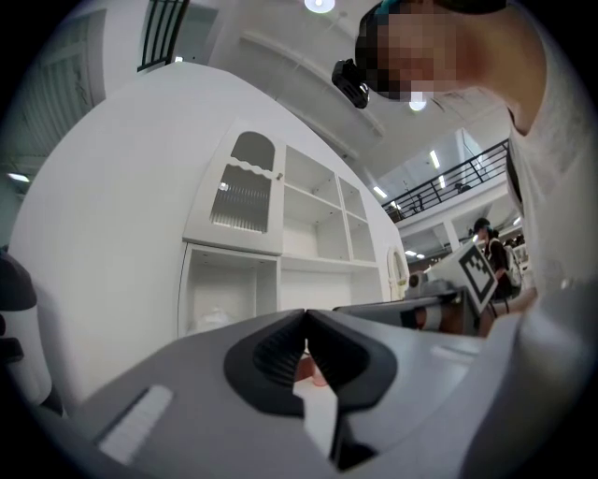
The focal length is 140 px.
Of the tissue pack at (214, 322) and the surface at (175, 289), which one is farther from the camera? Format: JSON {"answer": "tissue pack at (214, 322)"}
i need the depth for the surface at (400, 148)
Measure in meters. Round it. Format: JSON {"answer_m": 3.08}
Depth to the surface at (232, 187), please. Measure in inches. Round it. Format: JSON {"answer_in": 17}
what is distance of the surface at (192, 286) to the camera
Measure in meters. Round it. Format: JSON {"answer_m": 0.38}
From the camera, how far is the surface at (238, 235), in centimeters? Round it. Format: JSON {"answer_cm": 39}
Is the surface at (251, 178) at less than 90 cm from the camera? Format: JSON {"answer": true}
